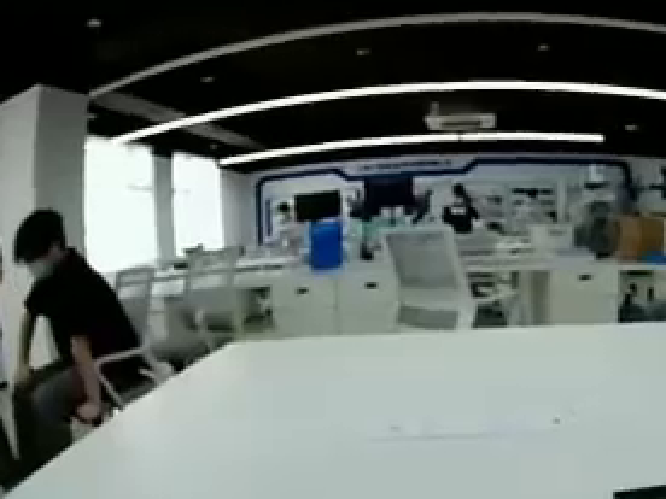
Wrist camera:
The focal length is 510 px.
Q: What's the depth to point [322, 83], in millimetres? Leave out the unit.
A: 4947
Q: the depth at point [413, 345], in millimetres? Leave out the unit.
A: 1037
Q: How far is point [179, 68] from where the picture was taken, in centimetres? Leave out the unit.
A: 423.0
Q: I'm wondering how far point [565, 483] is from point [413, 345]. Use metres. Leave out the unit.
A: 0.640
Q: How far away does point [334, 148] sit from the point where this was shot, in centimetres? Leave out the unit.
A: 572.4
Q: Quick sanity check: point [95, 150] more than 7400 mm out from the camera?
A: no
